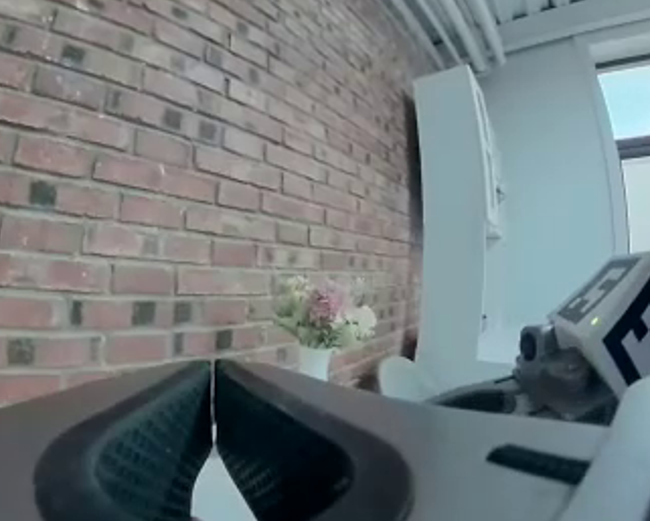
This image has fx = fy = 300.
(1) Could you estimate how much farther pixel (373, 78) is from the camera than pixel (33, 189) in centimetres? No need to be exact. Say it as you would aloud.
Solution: Ninety-one centimetres.
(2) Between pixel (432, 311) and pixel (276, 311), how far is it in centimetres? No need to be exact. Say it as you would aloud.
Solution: Ninety-eight centimetres.
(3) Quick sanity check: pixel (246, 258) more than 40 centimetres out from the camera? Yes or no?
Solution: Yes.
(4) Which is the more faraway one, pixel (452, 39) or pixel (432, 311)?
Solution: Pixel (452, 39).
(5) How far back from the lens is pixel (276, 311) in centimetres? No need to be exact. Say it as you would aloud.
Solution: Fifty-five centimetres.
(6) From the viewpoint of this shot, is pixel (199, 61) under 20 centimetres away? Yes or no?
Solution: No.
